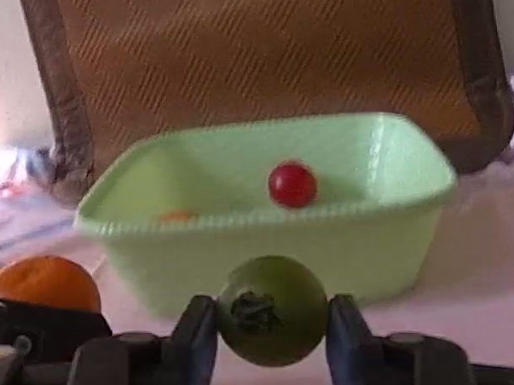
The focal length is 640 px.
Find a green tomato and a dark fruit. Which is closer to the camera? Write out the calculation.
Green tomato: at (271, 307), depth: about 12.9 cm
Dark fruit: at (290, 181), depth: about 38.9 cm
Depths: 12.9 < 38.9
Closer: green tomato
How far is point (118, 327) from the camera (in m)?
0.28
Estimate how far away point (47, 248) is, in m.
0.38
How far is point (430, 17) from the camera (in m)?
0.48
